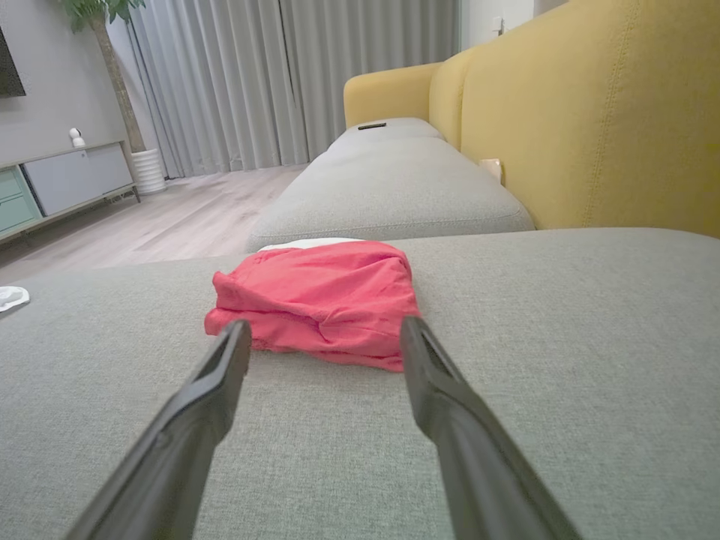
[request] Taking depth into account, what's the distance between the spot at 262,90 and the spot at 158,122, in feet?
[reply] 3.9 ft.
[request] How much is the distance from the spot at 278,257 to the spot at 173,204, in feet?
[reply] 9.4 ft.
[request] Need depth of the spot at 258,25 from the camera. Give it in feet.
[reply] 11.3 ft.
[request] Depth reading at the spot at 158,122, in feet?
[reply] 12.5 ft.
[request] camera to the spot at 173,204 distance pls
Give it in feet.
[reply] 9.2 ft.
